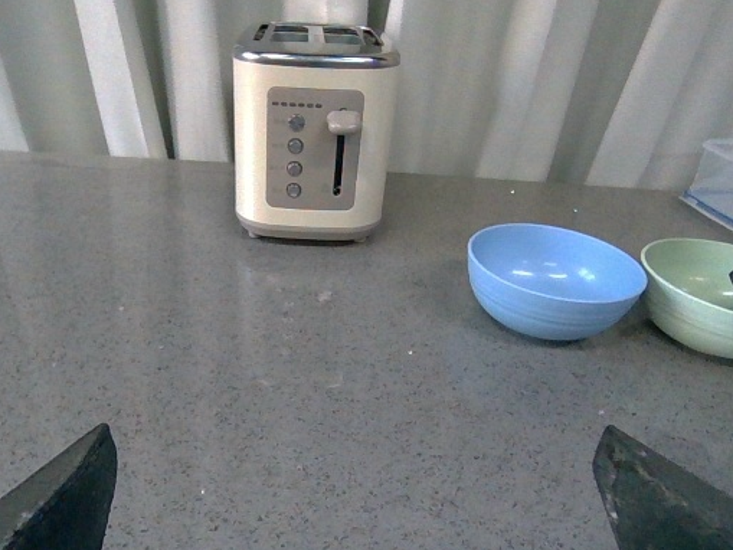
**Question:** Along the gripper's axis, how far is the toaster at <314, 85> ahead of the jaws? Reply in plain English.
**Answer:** The approach depth from the fingertips to the toaster at <314, 85> is about 444 millimeters.

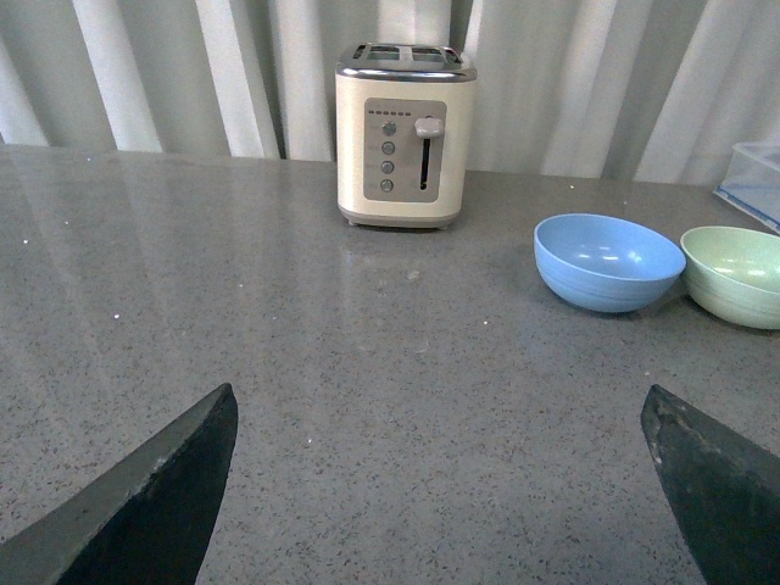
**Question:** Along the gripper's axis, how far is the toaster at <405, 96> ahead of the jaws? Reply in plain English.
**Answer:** The approach depth from the fingertips to the toaster at <405, 96> is about 445 millimeters.

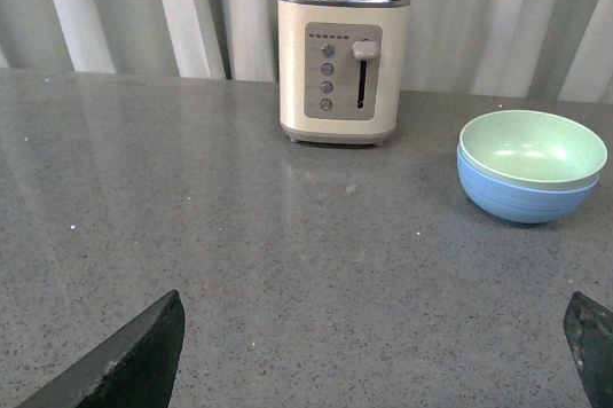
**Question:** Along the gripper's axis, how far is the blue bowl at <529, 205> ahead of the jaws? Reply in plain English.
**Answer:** The approach depth from the fingertips to the blue bowl at <529, 205> is about 280 millimeters.

